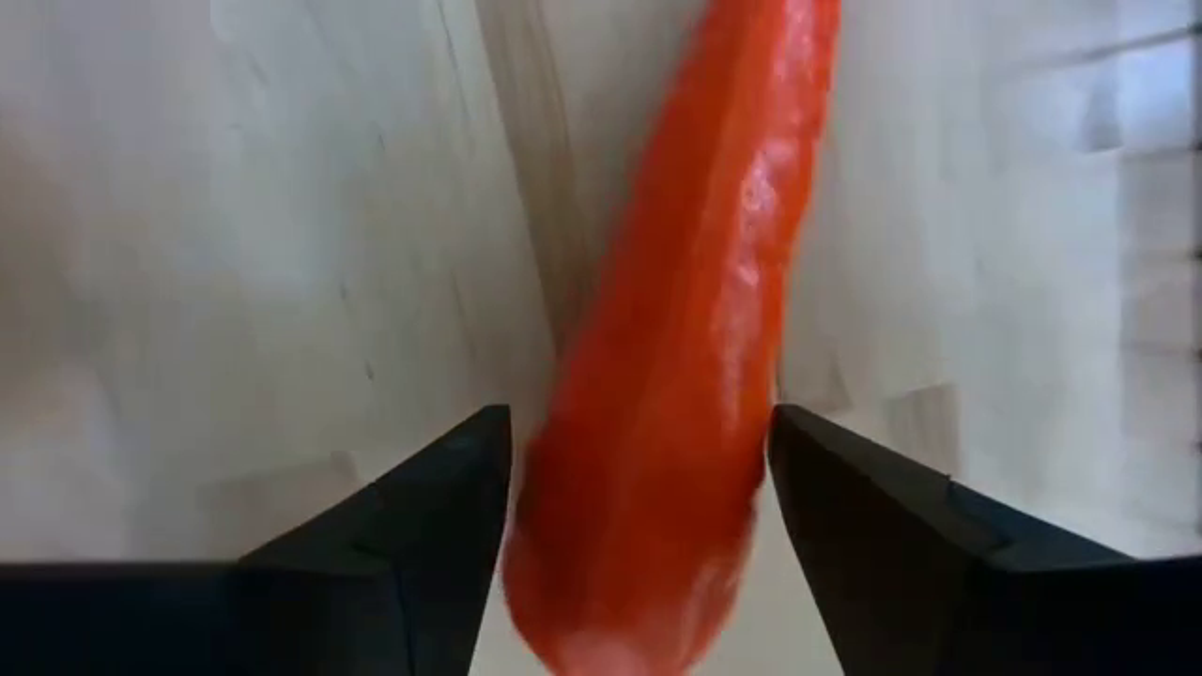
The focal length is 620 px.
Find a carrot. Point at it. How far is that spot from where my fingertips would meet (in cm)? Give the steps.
Where the fingertips would meet: at (659, 439), depth: about 10.9 cm
Carrot: at (645, 459), depth: about 9.6 cm
Ahead = object depth - fingertip depth = 9.6 - 10.9 = -1.3 cm
Right of the fingertips: about -0.3 cm
Down from the fingertips: about 0.1 cm
Total distance = sqrt(ahead^2 + right^2 + down^2) = sqrt((-1.3)^2 + (-0.3)^2 + 0.1^2) = 1.3 cm
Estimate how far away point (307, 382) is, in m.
0.117
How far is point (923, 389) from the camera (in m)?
0.140
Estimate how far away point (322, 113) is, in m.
0.109
